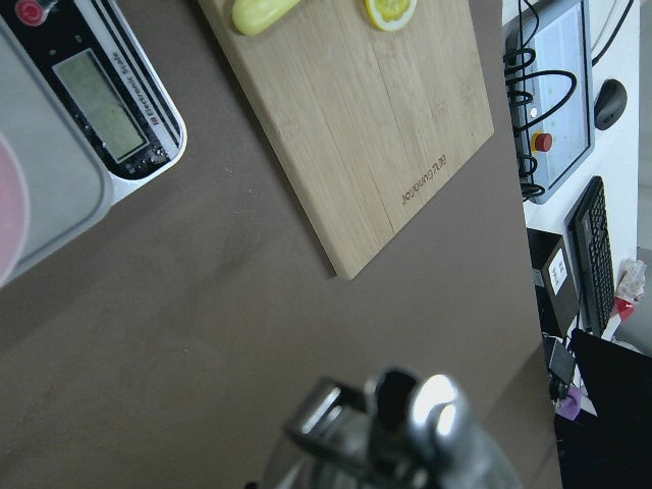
At what distance from the camera does the surface at (628, 217) appear?
A. 452.5 cm
B. 123.9 cm
C. 236.8 cm
D. 64.8 cm
=> B. 123.9 cm
Which has more distance from the camera: the surface at (630, 390) or the surface at (22, 143)?
A. the surface at (630, 390)
B. the surface at (22, 143)
=> A. the surface at (630, 390)
In this picture, how far from the camera is the surface at (94, 374)?
A. 55.0 cm
B. 29.2 cm
=> B. 29.2 cm
Need depth of the surface at (582, 115) from the camera.
A. 356.8 cm
B. 40.8 cm
C. 84.1 cm
D. 173.2 cm
=> C. 84.1 cm
For the log: distance between the surface at (155, 431) and the surface at (22, 143)?
A. 12.1 cm
B. 6.8 cm
C. 21.4 cm
=> C. 21.4 cm
Relative to the camera, is the surface at (155, 431) farther off than the surface at (62, 252)?
A. No
B. Yes
=> B. Yes
